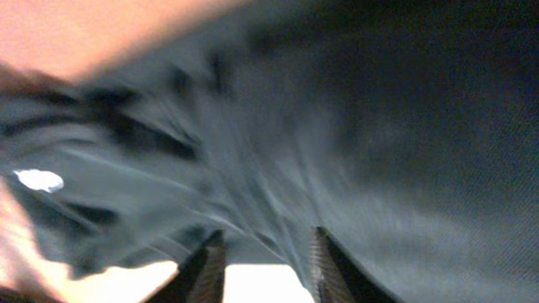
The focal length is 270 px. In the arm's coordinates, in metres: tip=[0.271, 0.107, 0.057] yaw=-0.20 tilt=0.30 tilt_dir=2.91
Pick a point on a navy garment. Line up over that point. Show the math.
Navy garment: at (307, 119)
Spot straight below the gripper: (305, 160)
Error right in the image ≈ 0.000 m
Error up in the image ≈ 0.025 m
Image right, in the arm's axes = (cos(yaw), sin(yaw)) = (cos(-0.20), sin(-0.20)) = (0.980, -0.199)
Image up, in the arm's axes = (-sin(yaw), cos(yaw)) = (0.199, 0.980)
Move = error right × image right + error up × image up = 0.000 × (0.980, -0.199) + 0.025 × (0.199, 0.980) = (0.005, 0.025) m
New position = tip + move = (0.271, 0.107) + (0.005, 0.025) = (0.276, 0.132) m
Length of the move = √(0.005² + 0.025²) = 0.025 m
Lined up before moving (within 0.02 m)? 0.025 ≥ 0.02, so no
